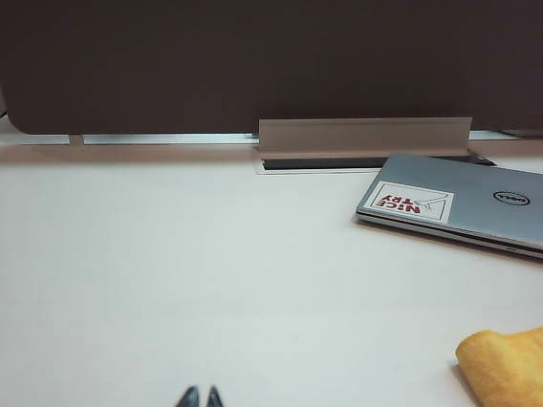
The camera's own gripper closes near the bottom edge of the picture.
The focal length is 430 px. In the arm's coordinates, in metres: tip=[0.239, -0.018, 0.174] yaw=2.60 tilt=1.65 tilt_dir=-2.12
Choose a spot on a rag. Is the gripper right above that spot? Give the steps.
Rag: pixel (510, 382)
Spot straight below the gripper: below the image
Gap right in the image ~ 0.175 m
Gap up in the image ~ 0.142 m
Image right, in the arm's axes = (cos(yaw), sin(yaw)) = (cos(2.60), sin(2.60)) = (-0.857, 0.516)
Image up, in the arm's axes = (-sin(yaw), cos(yaw)) = (-0.516, -0.857)
Move = gap right * image right + gap up * image up = 0.175 * (-0.857, 0.516) + 0.142 * (-0.516, -0.857) = (-0.223, -0.031) m
New position = tip + move = (0.239, -0.018) + (-0.223, -0.031) = (0.016, -0.049) m
Length of the move = sqrt((-0.223)**2 + (-0.031)**2) = 0.225 m
Lined up (within 0.02 m)? 0.225 >= 0.02, so no
